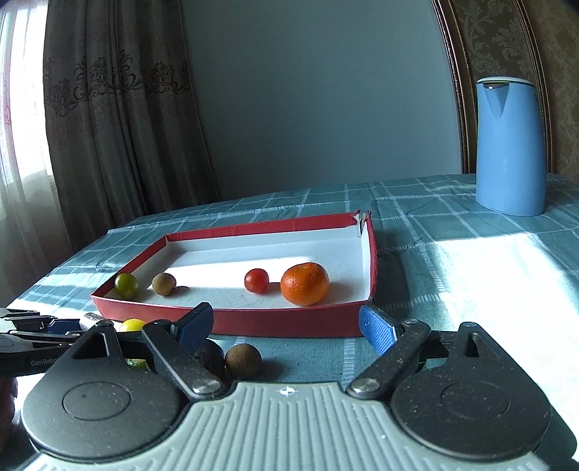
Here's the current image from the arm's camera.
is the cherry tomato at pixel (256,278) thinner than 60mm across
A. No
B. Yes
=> B.
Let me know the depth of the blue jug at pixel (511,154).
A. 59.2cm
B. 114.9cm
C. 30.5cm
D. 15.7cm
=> C.
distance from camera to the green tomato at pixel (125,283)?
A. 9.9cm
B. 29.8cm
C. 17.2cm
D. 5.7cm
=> B.
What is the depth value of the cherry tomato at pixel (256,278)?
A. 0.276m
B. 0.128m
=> A.
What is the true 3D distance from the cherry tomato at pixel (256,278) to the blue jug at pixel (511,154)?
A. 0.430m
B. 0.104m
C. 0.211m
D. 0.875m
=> A.
